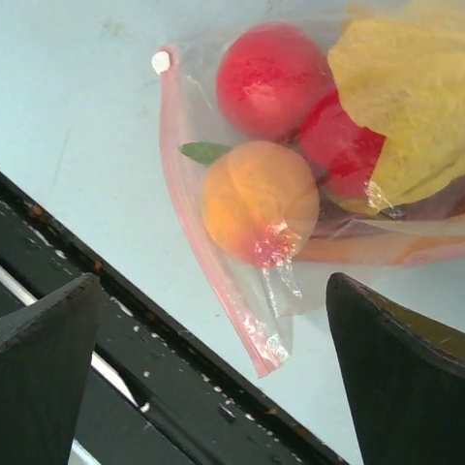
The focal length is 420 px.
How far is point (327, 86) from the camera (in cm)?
24.9
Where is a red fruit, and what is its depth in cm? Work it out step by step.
Location: (274, 77)
Edge pixels: (235, 126), (303, 33)
Apparent size = √((303 − 235)² + (126 − 33)²) = 115 px
True size ≈ 7.4 cm
Depth = focal length × true size ÷ apparent size = 420 × 7.4 ÷ 115 = 27.0 cm
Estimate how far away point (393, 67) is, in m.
0.22
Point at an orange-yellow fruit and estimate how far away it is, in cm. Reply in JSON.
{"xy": [260, 193], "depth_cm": 24.2}
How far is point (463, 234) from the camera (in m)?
0.30
